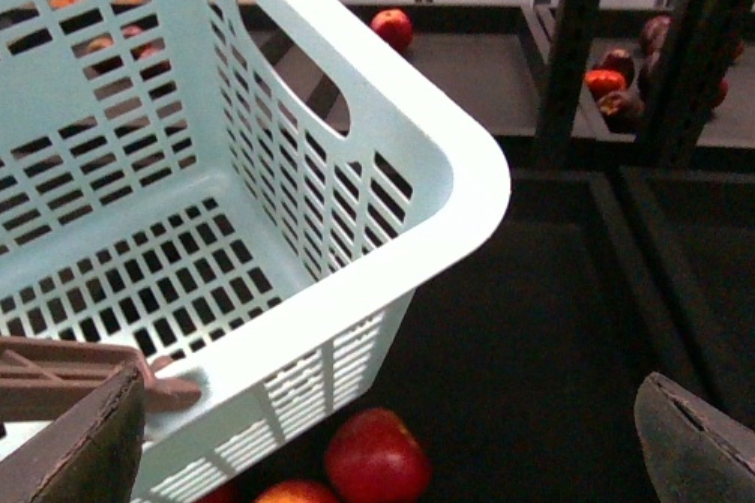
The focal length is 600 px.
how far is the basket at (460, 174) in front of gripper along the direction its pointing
10.0 centimeters forward.
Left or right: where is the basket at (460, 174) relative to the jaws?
Easy: right.
